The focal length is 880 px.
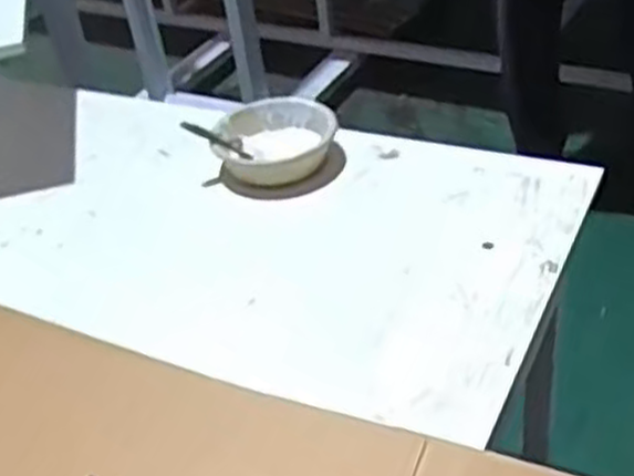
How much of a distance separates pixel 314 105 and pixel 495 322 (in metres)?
0.52

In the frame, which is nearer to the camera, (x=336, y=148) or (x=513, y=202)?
(x=513, y=202)

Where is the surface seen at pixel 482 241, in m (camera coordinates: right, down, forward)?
(0.223, 0.005, 1.176)

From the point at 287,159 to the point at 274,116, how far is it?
155mm

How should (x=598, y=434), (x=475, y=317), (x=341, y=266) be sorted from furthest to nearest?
(x=598, y=434), (x=341, y=266), (x=475, y=317)

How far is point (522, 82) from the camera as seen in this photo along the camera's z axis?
222.3 cm

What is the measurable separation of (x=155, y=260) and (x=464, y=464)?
63.8cm

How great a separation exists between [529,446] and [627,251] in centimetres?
103.4

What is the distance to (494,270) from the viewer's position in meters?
1.12

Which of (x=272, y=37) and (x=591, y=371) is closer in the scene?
(x=591, y=371)

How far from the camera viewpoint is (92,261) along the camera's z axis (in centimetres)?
126.7

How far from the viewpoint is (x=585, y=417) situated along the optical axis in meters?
1.77

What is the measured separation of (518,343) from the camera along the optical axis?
39.81 inches

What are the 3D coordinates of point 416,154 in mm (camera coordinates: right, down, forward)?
(156, -131, 1372)

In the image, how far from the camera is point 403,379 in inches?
39.26

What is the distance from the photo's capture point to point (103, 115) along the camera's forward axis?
1560 mm

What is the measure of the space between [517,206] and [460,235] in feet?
0.32

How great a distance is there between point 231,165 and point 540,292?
1.752 feet

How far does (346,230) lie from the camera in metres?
1.25

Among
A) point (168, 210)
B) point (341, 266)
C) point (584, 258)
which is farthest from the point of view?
point (584, 258)

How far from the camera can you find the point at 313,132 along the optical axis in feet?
4.49

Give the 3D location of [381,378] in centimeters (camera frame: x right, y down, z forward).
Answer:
(7.4, 16.1, 100.5)

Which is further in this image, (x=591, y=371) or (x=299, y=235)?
(x=591, y=371)
